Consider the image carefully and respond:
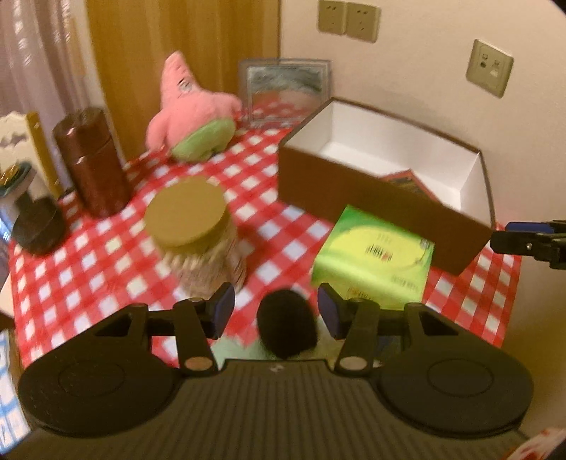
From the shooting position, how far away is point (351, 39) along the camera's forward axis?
1.622 feet

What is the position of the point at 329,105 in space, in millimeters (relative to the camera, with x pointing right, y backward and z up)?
(112, -511, 248)

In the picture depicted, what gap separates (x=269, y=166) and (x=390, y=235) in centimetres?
30.7

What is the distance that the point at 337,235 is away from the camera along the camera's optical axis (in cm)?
30.9

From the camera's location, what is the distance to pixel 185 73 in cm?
48.5

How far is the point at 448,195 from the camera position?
1.570 ft

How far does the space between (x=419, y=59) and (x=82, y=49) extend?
3.012 feet

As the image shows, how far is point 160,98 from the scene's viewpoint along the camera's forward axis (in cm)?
52.3

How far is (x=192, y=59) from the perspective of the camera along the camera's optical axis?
51.7 cm

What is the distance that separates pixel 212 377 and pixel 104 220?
0.490m

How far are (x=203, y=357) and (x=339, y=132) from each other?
0.589 metres

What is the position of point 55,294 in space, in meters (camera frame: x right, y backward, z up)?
(-0.368, -0.314, -0.118)

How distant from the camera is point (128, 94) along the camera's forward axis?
46.4cm

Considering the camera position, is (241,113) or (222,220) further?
(241,113)

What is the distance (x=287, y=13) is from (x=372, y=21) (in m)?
0.268

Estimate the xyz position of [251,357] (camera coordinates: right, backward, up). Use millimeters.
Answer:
(-27, -260, -145)

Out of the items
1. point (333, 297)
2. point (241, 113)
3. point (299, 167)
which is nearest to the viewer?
point (333, 297)

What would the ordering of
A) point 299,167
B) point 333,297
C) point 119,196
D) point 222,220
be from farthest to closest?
point 119,196 > point 299,167 > point 222,220 > point 333,297

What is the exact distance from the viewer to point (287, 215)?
444mm

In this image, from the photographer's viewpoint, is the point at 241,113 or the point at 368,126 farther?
the point at 241,113

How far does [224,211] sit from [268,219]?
179mm

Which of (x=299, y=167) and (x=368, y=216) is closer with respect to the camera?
(x=368, y=216)

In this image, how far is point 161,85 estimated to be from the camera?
0.485 meters
